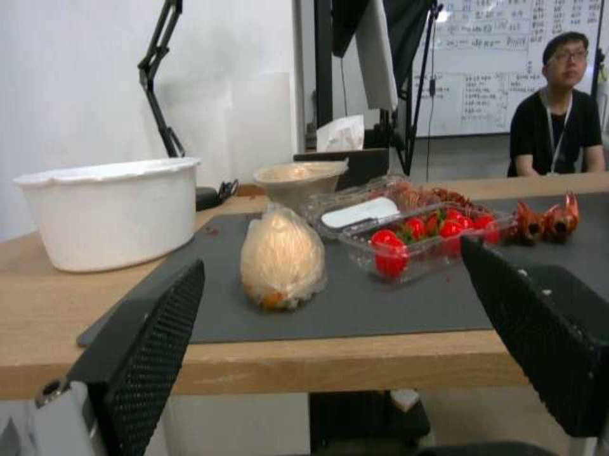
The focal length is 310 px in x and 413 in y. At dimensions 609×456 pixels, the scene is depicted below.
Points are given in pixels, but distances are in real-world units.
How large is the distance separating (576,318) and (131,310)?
0.11 m

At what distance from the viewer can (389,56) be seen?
1248 mm

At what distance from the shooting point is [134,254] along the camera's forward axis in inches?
15.49

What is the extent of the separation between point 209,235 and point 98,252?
0.16m

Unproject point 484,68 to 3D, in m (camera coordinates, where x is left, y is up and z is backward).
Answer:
(-1.433, 0.962, -2.421)

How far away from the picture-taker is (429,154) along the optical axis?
272.1 centimetres

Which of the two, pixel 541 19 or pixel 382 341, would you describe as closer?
pixel 382 341

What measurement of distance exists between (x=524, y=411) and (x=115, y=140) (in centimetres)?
165.5

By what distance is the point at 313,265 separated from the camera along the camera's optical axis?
0.938 ft

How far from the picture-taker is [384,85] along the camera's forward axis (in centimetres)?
132.2

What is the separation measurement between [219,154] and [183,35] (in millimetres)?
247

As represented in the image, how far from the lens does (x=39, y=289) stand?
0.35 metres

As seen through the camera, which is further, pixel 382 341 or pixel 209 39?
pixel 209 39

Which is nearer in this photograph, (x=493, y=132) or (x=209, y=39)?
(x=209, y=39)

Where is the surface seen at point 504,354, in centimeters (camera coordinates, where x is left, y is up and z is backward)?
(-13.7, -6.3, -20.8)

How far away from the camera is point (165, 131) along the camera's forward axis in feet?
2.35

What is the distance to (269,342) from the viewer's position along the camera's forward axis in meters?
0.24

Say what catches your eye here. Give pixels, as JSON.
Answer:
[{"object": "shallow beige bowl", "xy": [298, 179]}]
